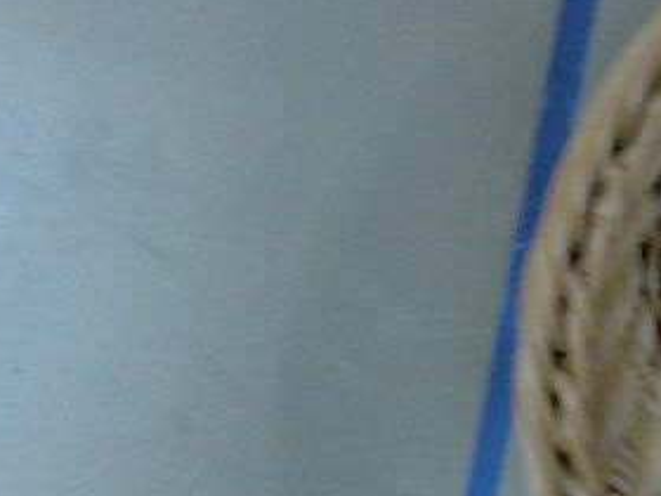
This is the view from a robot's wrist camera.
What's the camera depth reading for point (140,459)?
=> Estimated at 339 mm.
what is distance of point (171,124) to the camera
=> Approximately 305 mm.
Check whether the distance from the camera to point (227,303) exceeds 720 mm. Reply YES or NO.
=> NO
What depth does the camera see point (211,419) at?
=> Roughly 333 mm from the viewpoint.
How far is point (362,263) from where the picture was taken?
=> It's about 312 mm away.
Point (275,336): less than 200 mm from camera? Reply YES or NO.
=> NO
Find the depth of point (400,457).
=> That's 330 mm.
